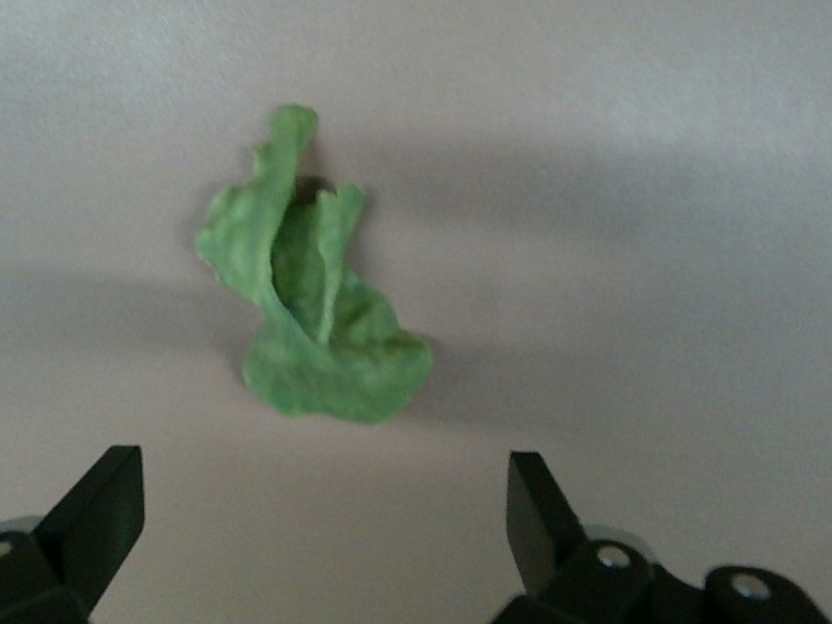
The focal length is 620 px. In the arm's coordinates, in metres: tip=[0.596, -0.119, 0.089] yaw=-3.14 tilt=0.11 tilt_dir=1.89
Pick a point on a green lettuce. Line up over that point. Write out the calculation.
Green lettuce: at (330, 352)
Going straight down, the gripper lands at: (331, 384)
Error right in the picture ≈ 0.000 m
Error up in the picture ≈ 0.013 m
Picture right, in the arm's axes = (cos(yaw), sin(yaw)) = (cos(-3.14), sin(-3.14)) = (-1.000, -0.002)
Picture up, in the arm's axes = (-sin(yaw), cos(yaw)) = (0.002, -1.000)
Move = error right × picture right + error up × picture up = 0.000 × (-1.000, -0.002) + 0.013 × (0.002, -1.000) = (0.000, -0.013) m
Target = tip + move = (0.596, -0.119) + (0.000, -0.013) = (0.596, -0.132) m
Distance to move = √(0.000² + (-0.013)²) = 0.013 m
Lined up already (within 0.02 m)? 0.013 < 0.02, so yes
